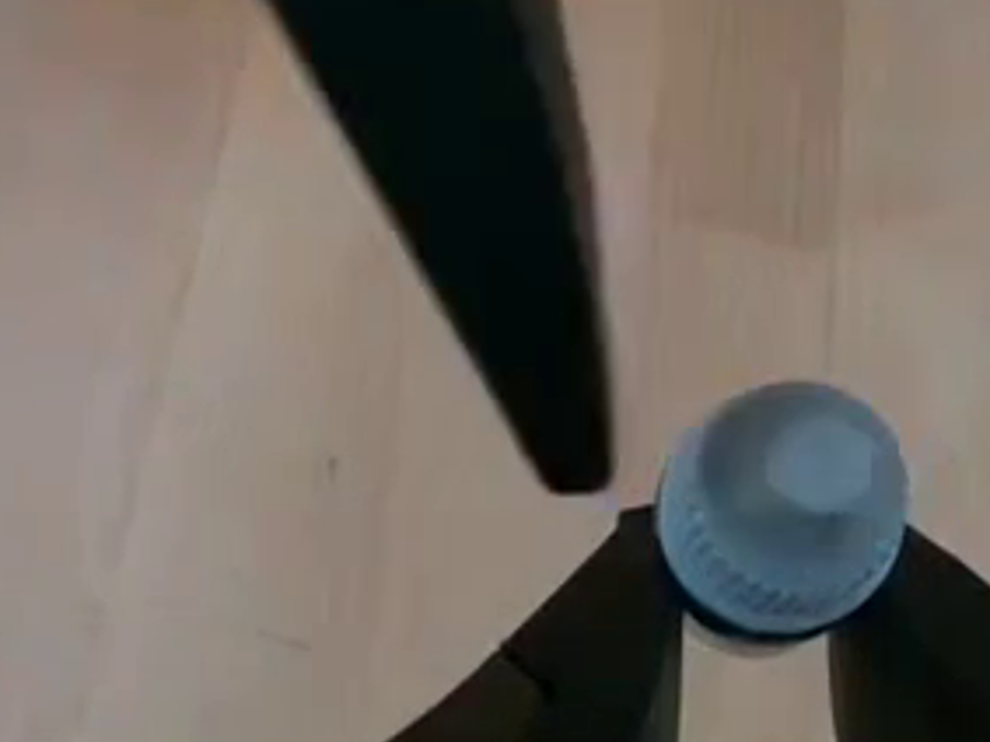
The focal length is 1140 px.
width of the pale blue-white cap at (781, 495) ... 18 mm
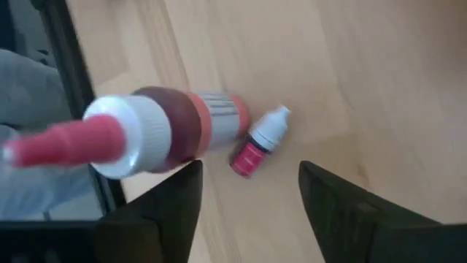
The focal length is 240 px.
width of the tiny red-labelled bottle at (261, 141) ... 17 mm
